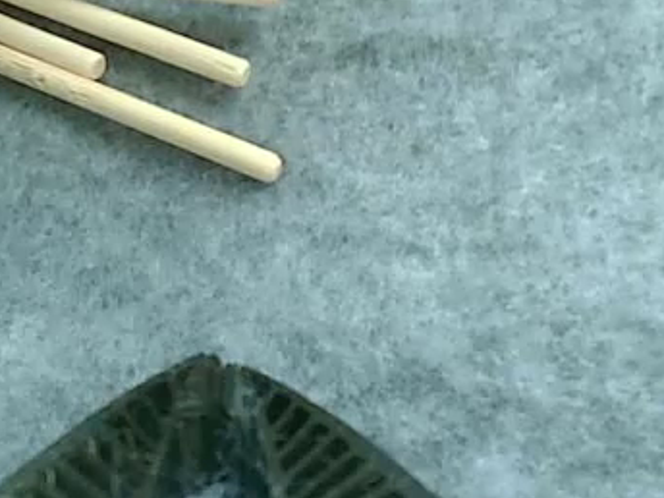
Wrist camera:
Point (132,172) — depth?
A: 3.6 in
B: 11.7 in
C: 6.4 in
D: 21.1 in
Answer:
C
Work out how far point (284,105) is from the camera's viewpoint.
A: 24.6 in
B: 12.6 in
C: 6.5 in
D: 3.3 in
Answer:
C
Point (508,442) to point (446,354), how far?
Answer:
0.7 in
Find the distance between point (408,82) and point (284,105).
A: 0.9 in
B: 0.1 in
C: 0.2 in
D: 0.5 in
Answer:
A
